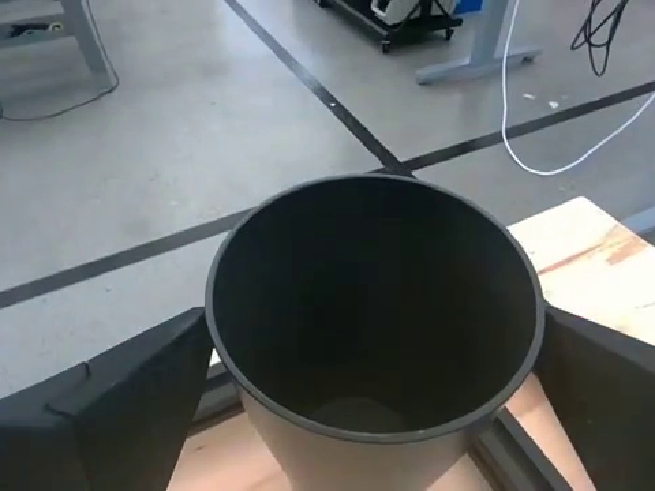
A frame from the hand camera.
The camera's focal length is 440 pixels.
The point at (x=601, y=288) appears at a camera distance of 0.26m.
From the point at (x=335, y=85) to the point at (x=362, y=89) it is 0.14m.
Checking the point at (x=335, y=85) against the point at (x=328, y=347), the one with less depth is the point at (x=328, y=347).
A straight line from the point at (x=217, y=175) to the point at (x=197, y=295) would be 0.55m long.
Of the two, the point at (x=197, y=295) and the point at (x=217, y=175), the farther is the point at (x=217, y=175).
